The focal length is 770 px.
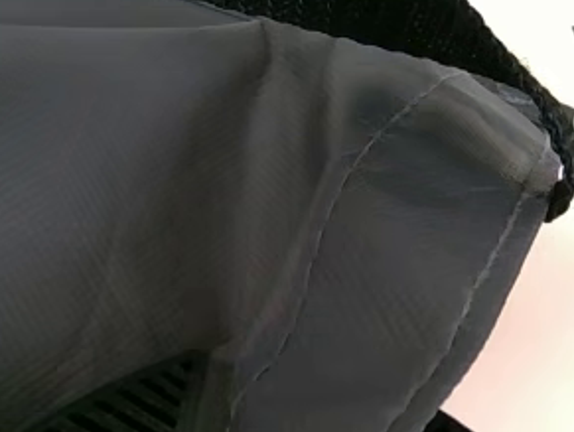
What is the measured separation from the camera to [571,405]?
0.409m

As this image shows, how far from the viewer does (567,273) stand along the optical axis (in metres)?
0.452

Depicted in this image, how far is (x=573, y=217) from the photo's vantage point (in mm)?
474

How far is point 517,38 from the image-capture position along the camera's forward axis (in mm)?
527
